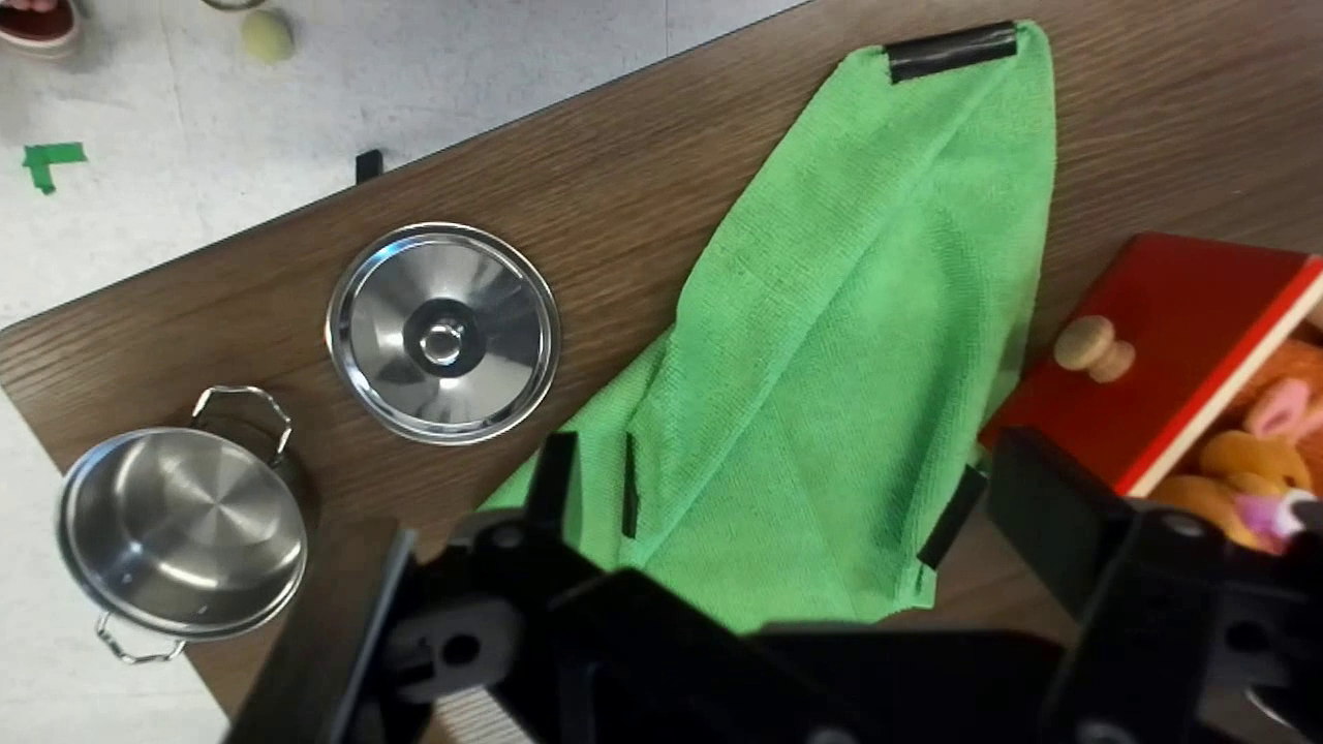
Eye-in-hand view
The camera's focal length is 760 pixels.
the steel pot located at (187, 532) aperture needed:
4 inches
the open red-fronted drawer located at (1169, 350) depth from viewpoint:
10 inches
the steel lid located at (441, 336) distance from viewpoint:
13 inches
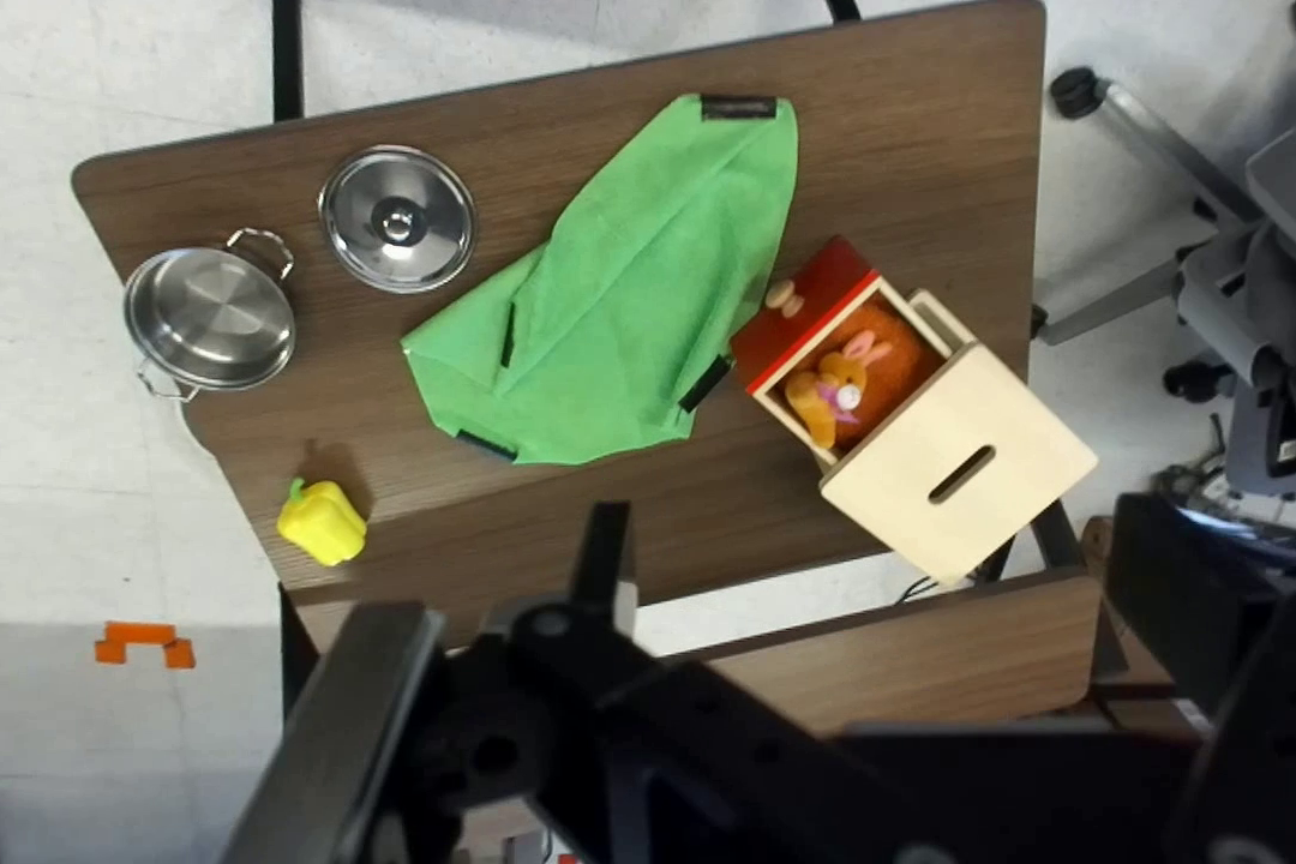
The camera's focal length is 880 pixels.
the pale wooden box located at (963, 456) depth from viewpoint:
22 inches
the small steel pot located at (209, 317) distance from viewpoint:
23 inches
